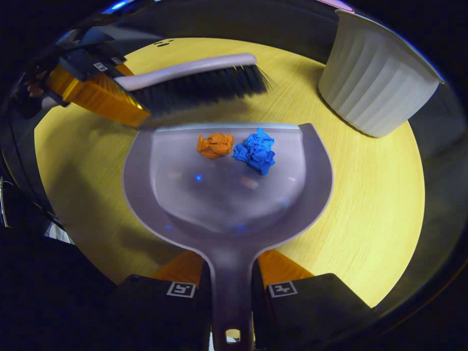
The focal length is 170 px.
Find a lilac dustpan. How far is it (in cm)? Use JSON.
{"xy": [230, 189], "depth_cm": 16.5}
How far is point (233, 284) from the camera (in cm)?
9.2
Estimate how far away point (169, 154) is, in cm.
17.6
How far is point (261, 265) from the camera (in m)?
0.099
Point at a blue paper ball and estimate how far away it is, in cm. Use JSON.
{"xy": [256, 151], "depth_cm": 16.5}
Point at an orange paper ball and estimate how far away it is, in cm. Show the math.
Position in the image: (215, 145)
Edges: (197, 145), (233, 145)
Apparent span = 233 - 197 = 36 px
Actual span ~ 3.8 cm
Depth = focal length * actual span / apparent span = 170 * 3.8 / 36 = 17.9 cm
